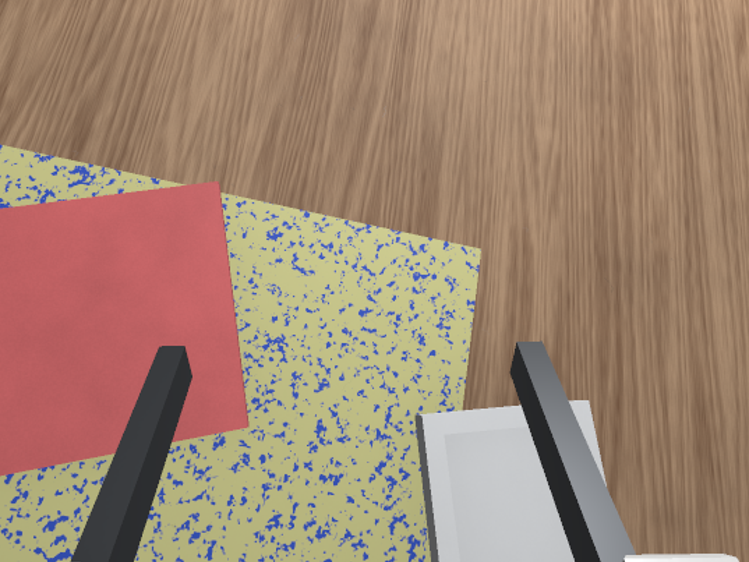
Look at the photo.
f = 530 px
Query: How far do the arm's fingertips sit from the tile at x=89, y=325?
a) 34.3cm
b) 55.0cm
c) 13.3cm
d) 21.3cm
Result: c) 13.3cm
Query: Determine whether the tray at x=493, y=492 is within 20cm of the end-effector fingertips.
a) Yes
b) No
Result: a) Yes
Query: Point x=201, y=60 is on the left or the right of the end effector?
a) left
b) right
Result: a) left
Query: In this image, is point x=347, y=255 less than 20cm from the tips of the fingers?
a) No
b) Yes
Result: b) Yes
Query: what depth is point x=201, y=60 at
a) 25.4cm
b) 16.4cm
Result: a) 25.4cm
